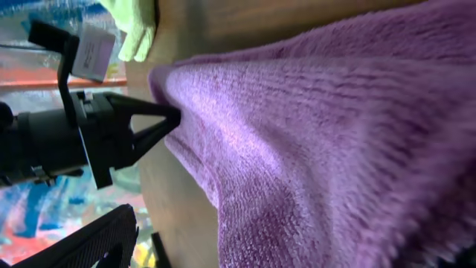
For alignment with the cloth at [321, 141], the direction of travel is right.
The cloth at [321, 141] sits 9.2 centimeters from the camera.
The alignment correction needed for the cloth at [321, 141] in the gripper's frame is 3.3 centimeters to the right and 3.0 centimeters up.
